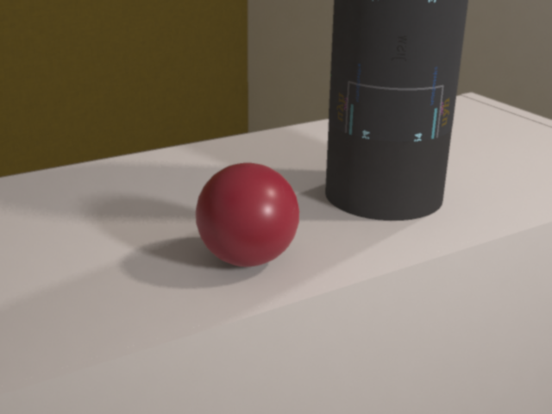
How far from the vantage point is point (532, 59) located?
3.059m

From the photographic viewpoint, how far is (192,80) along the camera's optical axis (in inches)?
142.93

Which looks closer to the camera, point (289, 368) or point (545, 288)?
point (289, 368)

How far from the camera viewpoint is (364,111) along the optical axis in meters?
0.318

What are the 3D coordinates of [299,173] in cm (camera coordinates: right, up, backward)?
(1.3, 1.8, -38.8)

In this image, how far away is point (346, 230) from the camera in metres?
0.327

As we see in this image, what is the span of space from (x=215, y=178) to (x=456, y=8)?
0.127 m

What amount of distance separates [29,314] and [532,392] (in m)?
0.273

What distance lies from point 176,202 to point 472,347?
16.1cm

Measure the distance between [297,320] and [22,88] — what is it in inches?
109.42

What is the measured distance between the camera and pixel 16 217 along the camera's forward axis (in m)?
0.335

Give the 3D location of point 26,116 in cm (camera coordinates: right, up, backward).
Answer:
(-100.9, 36.4, -286.0)

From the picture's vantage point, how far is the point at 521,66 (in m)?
3.098

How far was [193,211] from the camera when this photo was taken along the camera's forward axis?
34.3cm

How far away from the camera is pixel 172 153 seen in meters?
0.414

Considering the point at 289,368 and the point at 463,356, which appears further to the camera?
the point at 463,356

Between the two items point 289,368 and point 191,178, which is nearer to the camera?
point 289,368
